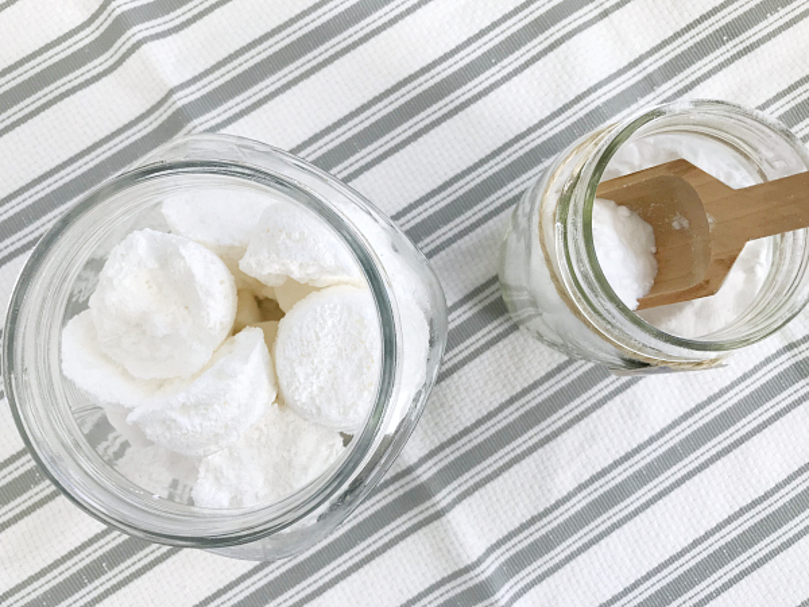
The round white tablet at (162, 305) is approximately 4 centimeters in width.
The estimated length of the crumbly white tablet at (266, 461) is 5 centimeters.
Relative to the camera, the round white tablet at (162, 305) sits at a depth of 31 centimeters.
